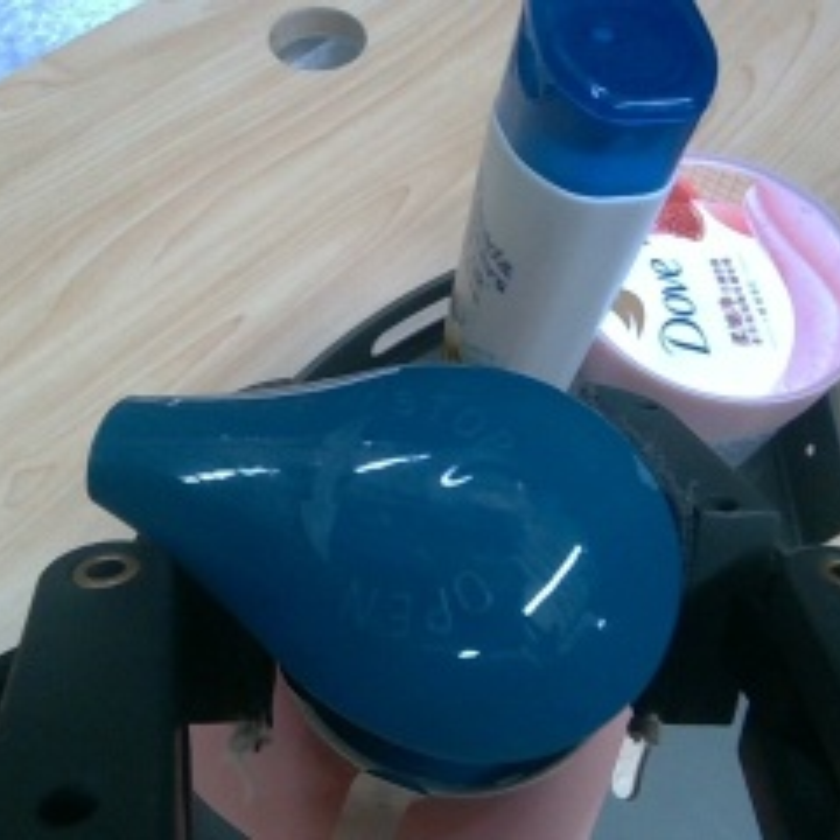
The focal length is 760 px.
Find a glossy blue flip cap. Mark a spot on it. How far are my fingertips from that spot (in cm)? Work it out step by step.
Where the fingertips would meet: pixel (428, 471), depth ≈ 11.4 cm
Glossy blue flip cap: pixel (411, 512), depth ≈ 7.0 cm
Ahead = object depth − fingertip depth = 7.0 − 11.4 = -4.4 cm
Right of the fingertips ≈ -0.5 cm
Down from the fingertips ≈ 0.1 cm
Total distance = √(ahead² + right² + down²) = √((-4.4)² + (-0.5)² + 0.1²) = 4.4 cm
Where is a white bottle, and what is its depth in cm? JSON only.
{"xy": [614, 64], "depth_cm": 13.1}
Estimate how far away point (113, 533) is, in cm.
26.5
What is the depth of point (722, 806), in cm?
22.9
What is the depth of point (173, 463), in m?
0.077
